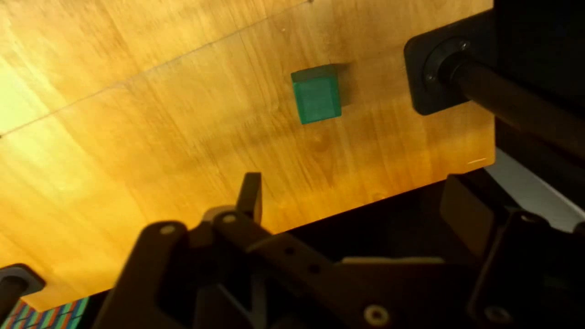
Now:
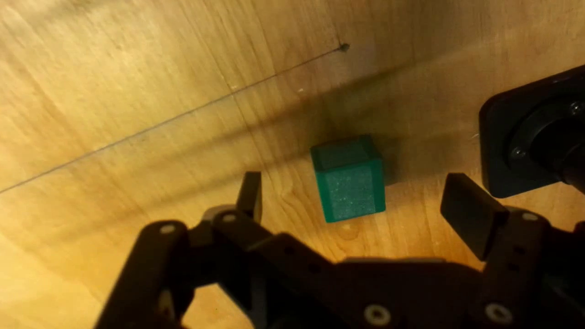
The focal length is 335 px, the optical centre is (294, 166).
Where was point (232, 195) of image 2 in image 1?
[236, 109]
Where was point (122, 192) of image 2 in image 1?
[160, 104]
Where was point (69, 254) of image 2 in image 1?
[118, 154]
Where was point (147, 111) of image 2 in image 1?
[182, 42]
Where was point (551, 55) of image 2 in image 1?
[447, 9]
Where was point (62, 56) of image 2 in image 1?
[130, 2]
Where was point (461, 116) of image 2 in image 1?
[391, 52]
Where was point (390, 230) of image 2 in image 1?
[349, 142]
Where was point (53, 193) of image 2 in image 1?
[113, 104]
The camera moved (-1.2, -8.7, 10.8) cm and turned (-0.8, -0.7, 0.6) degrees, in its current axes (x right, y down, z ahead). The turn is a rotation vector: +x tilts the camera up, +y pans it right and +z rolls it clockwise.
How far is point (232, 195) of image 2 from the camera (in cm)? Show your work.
Same point in image 1: (236, 109)
Lens distortion: small
Corrected for the turn = (236, 109) rotated by (0.8, 0.7, -0.6) degrees = (239, 105)
Shift in y = 105 − 195 = -90 px
Pixels from centre = 105 − 166 = -61 px
Depth = (focal length × move down − pixels from centre × move ahead) ÷ shift = (335 × (-8.7) − (-61) × 10.8) ÷ (-90) = (-2914.5 − (-658.8)) ÷ (-90) = -2255.7 ÷ (-90) = 25.1 cm
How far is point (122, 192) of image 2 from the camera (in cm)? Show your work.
Same point in image 1: (160, 104)
Lens distortion: small
Corrected for the turn = (160, 104) rotated by (0.8, 0.7, -0.6) degrees = (164, 101)
Shift in y = 101 − 192 = -91 px
Pixels from centre = 101 − 166 = -65 px
Depth = (focal length × move down − pixels from centre × move ahead) ÷ shift = (335 × (-8.7) − (-65) × 10.8) ÷ (-91) = (-2914.5 − (-702)) ÷ (-91) = -2212.5 ÷ (-91) = 24.3 cm
